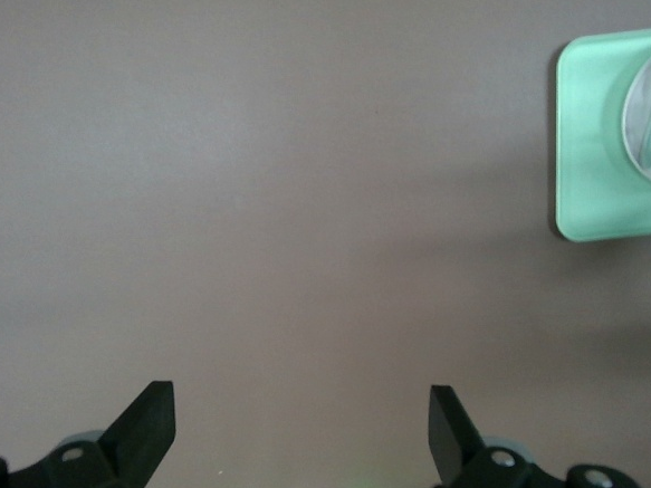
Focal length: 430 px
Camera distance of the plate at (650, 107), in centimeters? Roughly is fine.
Approx. 56 centimeters.

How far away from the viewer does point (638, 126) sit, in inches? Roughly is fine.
Approx. 22 inches.

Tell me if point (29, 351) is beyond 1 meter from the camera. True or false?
False.

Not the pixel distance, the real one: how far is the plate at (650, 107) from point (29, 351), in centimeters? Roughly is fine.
Approx. 93 centimeters.

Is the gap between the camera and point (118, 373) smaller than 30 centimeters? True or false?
False.

